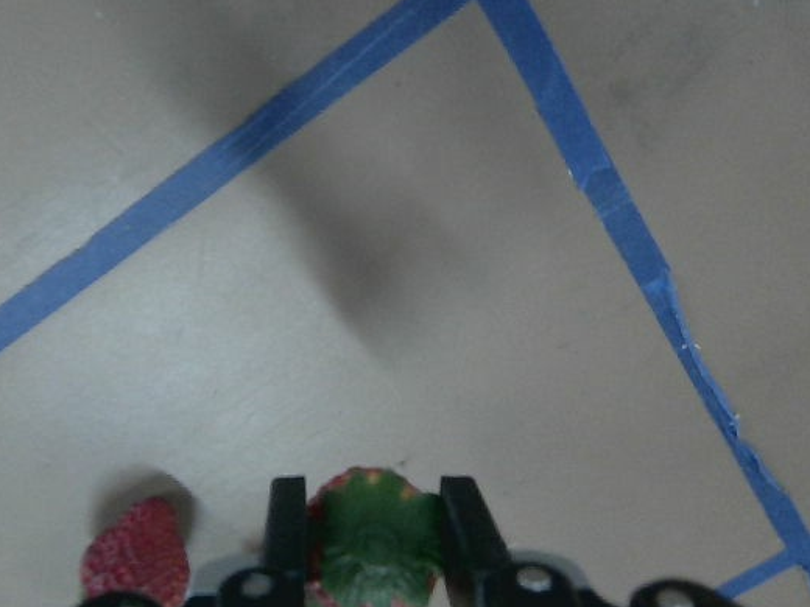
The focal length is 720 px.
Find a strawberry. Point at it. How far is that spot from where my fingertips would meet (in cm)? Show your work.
Where the fingertips would meet: at (373, 523), depth ≈ 16.0 cm
Strawberry: at (137, 556), depth ≈ 20.1 cm
Ahead = object depth - fingertip depth = 20.1 - 16.0 = 4.1 cm
Right of the fingertips ≈ -6.3 cm
Down from the fingertips ≈ 2.4 cm
Total distance = √(ahead² + right² + down²) = √(4.1² + (-6.3)² + 2.4²) = 7.9 cm
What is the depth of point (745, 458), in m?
0.236
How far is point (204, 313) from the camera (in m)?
0.194
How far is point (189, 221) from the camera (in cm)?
18.3
